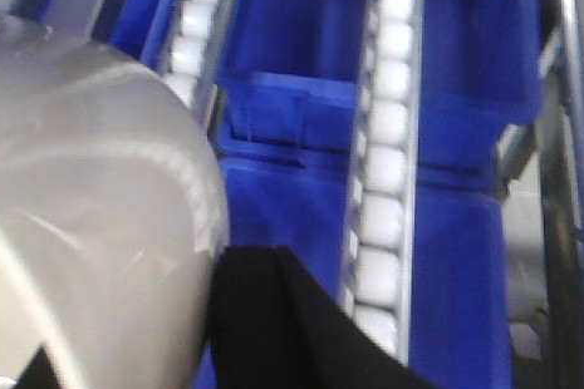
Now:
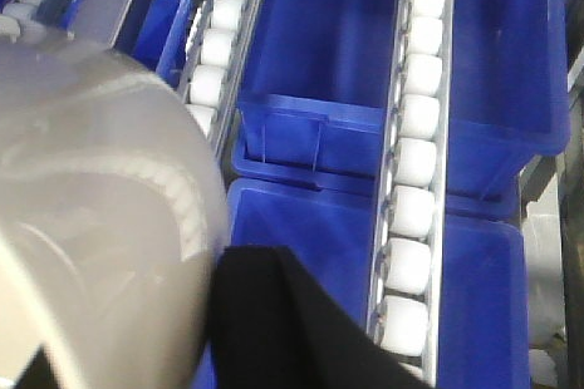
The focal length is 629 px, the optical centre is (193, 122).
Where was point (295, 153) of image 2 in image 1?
[279, 131]
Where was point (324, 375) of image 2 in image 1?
on the gripper
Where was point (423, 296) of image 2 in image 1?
[396, 247]
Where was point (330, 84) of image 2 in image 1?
[313, 63]
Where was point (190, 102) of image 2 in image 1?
[171, 71]
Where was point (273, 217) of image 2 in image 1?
[258, 195]
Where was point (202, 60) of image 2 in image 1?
[182, 32]
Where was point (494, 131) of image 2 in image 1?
[469, 102]
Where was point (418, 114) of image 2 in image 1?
[391, 77]
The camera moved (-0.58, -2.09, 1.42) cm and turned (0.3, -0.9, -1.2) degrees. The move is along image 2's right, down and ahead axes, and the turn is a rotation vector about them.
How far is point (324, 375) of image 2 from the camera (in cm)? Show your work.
In image 1: it moves with the camera, so can't triangulate
Depth ≈ 8.1 cm
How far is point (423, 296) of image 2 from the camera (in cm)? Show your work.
In image 1: (396, 247)
Lens distortion: small
With the camera's turn undone = (396, 247) rotated by (-0.3, 0.9, 1.2) degrees = (404, 255)
Parallax in y = 255 - 296 = -41 px
Pixels from centre = 255 - 122 = 133 px
Depth = (focal length × move down - pixels from centre × move ahead) / parallax = (629 × (-2.09) - 133 × 1.42) / (-41) = (-1314.61 - 188.86) / (-41) = -1503.47 / (-41) = 36.7 cm
